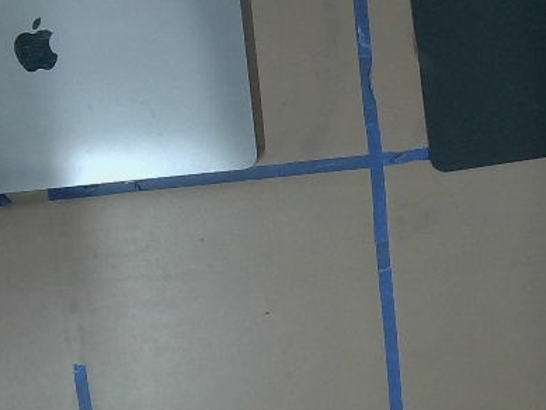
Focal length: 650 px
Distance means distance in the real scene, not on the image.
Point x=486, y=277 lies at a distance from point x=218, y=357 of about twenty-one centimetres.
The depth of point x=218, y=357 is fifty centimetres.
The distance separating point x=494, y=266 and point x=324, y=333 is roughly fourteen centimetres.
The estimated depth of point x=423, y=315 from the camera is forty-nine centimetres.
